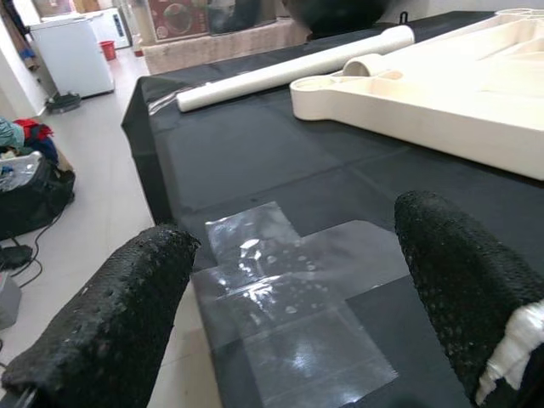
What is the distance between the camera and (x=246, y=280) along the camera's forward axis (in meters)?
0.204

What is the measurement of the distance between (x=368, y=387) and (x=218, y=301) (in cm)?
9.0

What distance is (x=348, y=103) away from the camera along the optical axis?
1.180ft

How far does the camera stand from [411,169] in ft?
0.917

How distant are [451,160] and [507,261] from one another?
0.244 metres

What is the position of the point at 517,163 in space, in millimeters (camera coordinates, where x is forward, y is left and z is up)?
(247, -173, 26)

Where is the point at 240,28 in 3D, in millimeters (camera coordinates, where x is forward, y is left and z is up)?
(1149, 118, 571)

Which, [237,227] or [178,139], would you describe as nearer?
[237,227]

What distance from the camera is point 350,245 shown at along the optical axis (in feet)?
0.706

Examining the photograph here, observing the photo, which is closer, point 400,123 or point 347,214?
point 347,214

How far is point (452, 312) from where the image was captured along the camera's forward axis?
75 millimetres

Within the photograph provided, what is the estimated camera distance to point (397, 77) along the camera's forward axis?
0.399 meters

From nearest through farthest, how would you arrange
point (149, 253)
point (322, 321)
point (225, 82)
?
point (149, 253)
point (322, 321)
point (225, 82)

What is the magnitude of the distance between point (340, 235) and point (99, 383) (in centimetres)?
18.1

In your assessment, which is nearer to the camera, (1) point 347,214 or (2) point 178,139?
(1) point 347,214

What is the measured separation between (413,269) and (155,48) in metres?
1.165

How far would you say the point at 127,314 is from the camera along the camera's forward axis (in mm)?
66

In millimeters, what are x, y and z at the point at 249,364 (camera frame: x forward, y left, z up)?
(159, 12, -76)

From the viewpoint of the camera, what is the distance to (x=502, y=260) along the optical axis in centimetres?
6.5

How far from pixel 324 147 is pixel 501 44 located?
323 millimetres

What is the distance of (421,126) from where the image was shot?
303 mm

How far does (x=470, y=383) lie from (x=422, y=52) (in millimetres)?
454

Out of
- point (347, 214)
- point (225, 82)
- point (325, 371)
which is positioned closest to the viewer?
point (325, 371)
